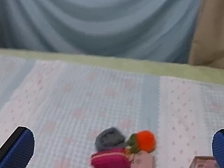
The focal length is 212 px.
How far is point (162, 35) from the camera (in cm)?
109.7
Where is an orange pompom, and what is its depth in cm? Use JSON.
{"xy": [145, 140], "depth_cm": 61.1}
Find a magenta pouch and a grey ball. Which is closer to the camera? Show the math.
Magenta pouch: at (109, 160), depth ≈ 55.2 cm
Grey ball: at (109, 137), depth ≈ 62.6 cm
Compare the depths: 55.2 < 62.6
Answer: magenta pouch
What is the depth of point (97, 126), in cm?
73.9
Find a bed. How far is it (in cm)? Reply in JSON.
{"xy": [21, 106], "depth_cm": 80.0}
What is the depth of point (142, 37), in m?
1.11
